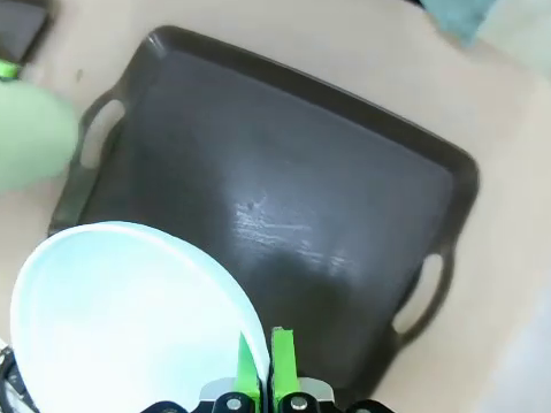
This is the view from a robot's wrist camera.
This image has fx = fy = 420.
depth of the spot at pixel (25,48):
466 millimeters
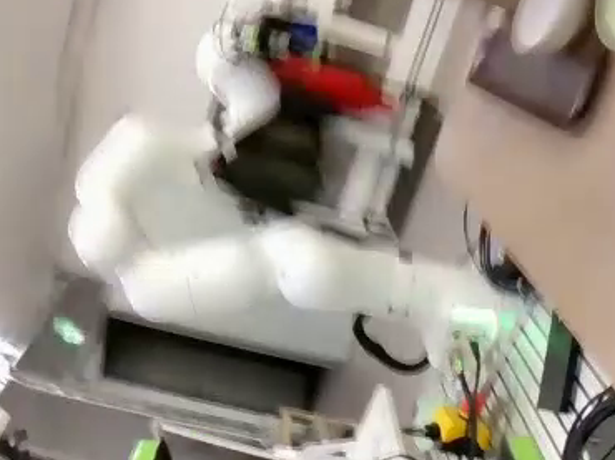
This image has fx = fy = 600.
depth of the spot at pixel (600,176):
557 millimeters
